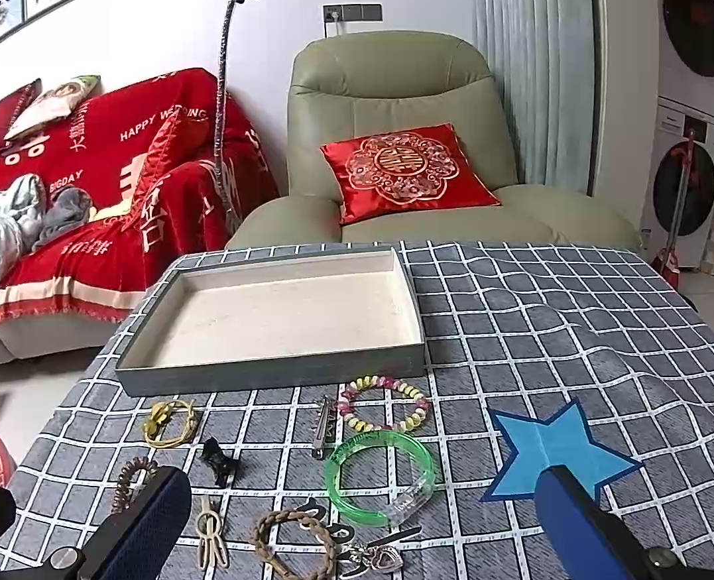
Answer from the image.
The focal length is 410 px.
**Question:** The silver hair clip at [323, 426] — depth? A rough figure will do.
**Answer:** 0.3 metres

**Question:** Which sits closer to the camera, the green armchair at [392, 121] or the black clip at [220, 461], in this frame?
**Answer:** the black clip

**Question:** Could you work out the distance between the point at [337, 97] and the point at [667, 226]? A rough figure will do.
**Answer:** 1.6 metres

